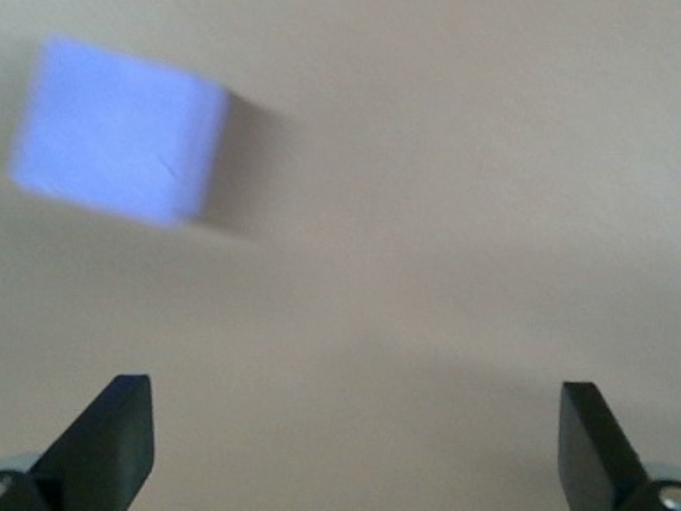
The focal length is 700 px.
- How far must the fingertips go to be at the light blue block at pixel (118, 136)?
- 15.3 cm.
